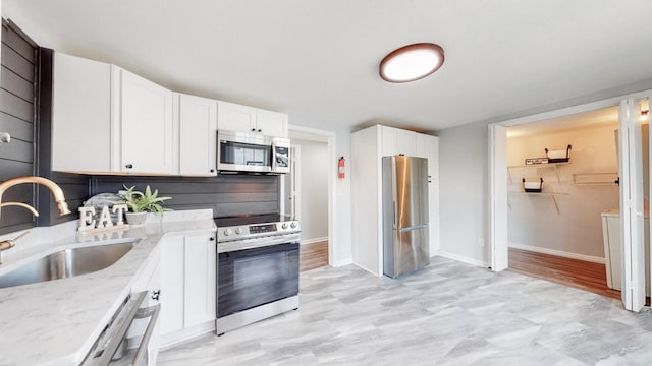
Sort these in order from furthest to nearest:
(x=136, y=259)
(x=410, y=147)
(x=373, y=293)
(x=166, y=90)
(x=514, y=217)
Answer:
(x=514, y=217), (x=410, y=147), (x=373, y=293), (x=166, y=90), (x=136, y=259)

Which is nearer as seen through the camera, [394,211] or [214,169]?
[214,169]

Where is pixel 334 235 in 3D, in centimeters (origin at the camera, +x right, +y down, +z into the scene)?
(13, 79, 352)

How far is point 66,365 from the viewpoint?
50 cm

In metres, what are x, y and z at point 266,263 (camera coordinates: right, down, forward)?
(-0.55, 0.75, 2.14)

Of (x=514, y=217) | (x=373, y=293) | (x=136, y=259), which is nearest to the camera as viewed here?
(x=136, y=259)

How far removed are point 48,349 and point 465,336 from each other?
7.99 ft

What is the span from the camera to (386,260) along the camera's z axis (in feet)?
10.5

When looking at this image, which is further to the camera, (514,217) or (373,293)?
(514,217)

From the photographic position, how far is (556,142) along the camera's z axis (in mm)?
4105

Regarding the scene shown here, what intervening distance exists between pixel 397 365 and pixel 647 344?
6.43 feet

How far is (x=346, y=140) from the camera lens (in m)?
3.73

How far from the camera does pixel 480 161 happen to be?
354 centimetres

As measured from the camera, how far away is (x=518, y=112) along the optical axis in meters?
3.11

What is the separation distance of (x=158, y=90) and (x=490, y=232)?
4.28 meters

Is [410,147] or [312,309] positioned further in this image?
[410,147]

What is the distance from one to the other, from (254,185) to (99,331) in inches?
88.6

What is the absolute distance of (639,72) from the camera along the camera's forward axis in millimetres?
2053

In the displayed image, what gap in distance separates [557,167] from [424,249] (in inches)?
119

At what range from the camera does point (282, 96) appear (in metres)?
2.47

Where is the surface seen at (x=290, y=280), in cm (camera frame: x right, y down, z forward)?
(-34, 95, 226)

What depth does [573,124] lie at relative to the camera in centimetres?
349

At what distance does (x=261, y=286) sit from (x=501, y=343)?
2.02m
